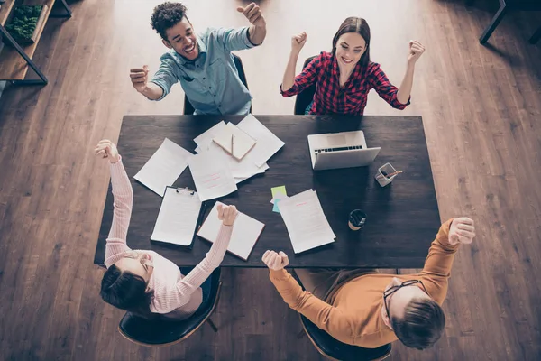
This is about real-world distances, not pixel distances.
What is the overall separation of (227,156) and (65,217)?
1.60 m

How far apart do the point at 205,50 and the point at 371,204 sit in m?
1.25

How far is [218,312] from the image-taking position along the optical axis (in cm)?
243

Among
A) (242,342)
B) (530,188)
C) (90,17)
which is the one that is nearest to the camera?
(242,342)

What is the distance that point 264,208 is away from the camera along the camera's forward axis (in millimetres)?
1836

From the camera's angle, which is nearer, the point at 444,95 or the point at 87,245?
the point at 87,245

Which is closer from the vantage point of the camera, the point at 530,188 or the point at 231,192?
the point at 231,192

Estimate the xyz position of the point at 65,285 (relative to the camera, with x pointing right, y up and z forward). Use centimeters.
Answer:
(-146, -75, 252)

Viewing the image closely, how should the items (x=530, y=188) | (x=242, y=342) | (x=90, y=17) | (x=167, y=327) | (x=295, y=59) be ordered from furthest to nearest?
(x=90, y=17) → (x=530, y=188) → (x=242, y=342) → (x=295, y=59) → (x=167, y=327)

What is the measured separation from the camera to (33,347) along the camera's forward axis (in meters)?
2.35

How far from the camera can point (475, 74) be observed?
3223mm

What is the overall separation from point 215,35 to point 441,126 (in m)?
2.07

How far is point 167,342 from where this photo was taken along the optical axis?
1.62 metres

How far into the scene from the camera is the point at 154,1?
366cm

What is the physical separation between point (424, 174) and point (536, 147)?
1.73m

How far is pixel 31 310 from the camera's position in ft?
8.02

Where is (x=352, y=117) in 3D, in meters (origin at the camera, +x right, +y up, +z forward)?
(0.47, 0.36, 2.04)

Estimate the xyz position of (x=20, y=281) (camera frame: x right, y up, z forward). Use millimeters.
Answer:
(-1786, -718, 2529)

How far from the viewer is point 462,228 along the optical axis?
156cm

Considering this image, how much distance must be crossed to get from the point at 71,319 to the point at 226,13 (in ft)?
9.85

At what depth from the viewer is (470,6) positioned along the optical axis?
140 inches

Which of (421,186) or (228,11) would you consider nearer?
(421,186)

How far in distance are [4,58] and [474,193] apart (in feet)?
13.2
